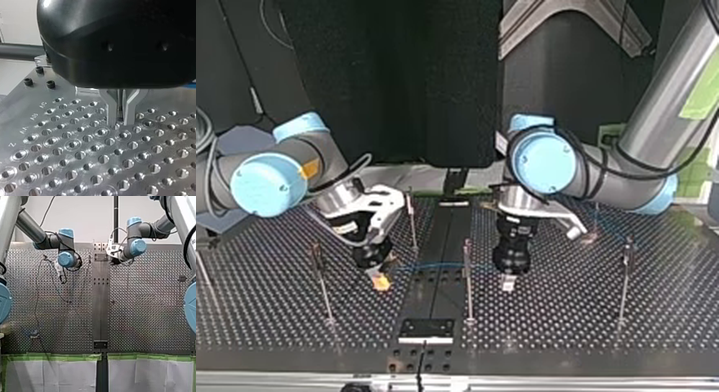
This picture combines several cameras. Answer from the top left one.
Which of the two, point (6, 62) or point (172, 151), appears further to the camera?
point (6, 62)

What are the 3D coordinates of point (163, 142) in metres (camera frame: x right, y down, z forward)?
(0.056, 0.038, 0.209)

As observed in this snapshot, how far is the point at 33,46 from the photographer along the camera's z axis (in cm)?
46.0

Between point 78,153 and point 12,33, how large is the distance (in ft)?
5.660

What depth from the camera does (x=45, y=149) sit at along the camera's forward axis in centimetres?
21.1

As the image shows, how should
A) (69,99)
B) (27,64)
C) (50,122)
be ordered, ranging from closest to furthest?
(50,122) → (69,99) → (27,64)

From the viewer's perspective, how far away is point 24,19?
1666 mm

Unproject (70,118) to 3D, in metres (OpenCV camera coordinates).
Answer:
(-0.027, 0.020, 0.242)

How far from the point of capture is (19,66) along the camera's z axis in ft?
5.998

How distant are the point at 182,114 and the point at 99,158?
94mm

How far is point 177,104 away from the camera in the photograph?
0.820 ft

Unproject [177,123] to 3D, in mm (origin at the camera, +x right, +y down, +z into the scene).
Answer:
(73, 23, 227)

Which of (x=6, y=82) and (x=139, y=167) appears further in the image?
(x=6, y=82)

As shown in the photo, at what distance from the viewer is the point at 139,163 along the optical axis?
0.192m

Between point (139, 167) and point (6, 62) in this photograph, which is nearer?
point (139, 167)

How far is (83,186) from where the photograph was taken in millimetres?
177

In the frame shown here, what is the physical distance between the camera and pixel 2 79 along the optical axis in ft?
5.592

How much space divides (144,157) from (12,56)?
14.02 inches

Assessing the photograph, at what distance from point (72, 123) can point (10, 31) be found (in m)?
1.688

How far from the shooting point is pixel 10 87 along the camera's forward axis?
1.616m

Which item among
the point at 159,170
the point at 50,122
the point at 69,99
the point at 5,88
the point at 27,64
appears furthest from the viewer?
the point at 27,64

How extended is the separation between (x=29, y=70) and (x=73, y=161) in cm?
165.7

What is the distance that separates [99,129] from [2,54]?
1.065 feet
